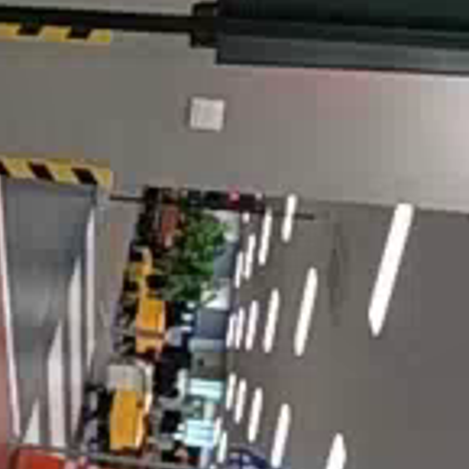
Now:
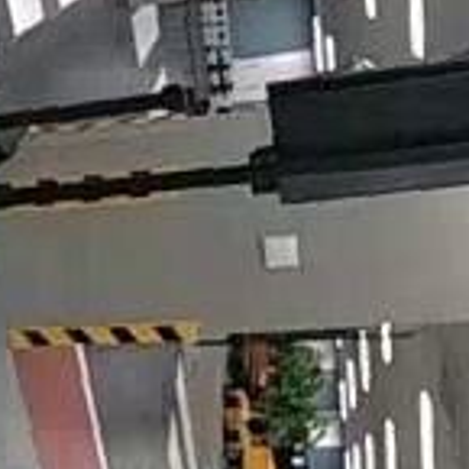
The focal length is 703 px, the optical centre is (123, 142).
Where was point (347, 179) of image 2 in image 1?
[284, 47]
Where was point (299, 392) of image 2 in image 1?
[200, 257]
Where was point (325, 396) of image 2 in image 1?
[223, 263]
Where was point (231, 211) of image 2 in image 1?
[165, 65]
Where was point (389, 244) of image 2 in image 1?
[310, 122]
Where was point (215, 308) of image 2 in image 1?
[132, 160]
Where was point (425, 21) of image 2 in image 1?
out of view
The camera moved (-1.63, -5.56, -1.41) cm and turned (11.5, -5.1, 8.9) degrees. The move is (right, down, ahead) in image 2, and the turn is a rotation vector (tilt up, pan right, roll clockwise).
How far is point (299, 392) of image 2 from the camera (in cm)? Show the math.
In image 1: (200, 257)
Lens distortion: small
Corrected for the turn = (200, 257) rotated by (-11.5, 5.1, -8.9) degrees = (300, 392)
Parallax in x = 300 - 299 = 1 px, too small to triangulate
Depth ≈ 1097.7 cm
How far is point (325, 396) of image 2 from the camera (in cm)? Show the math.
In image 1: (223, 263)
Lens distortion: small
Corrected for the turn = (223, 263) rotated by (-11.5, 5.1, -8.9) degrees = (326, 395)
Parallax in x = 326 - 325 = 1 px, too small to triangulate
Depth ≈ 1149.2 cm
